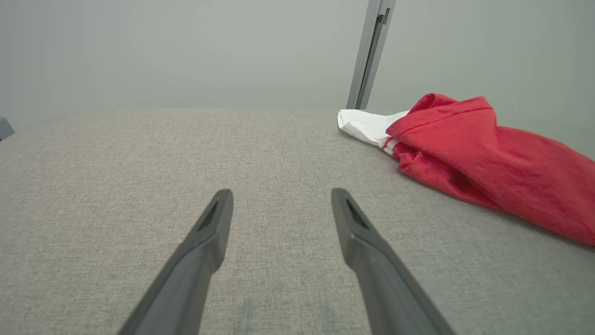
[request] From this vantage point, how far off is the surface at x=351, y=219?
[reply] ~3.3 inches
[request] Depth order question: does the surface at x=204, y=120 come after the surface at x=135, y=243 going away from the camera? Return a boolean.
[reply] True
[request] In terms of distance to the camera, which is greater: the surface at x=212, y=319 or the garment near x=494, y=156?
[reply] The garment near x=494, y=156
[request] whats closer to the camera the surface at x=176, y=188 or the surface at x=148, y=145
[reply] The surface at x=176, y=188
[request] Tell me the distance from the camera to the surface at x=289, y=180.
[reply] ~9.4 inches
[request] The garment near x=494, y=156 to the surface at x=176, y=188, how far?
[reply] ~10.9 inches
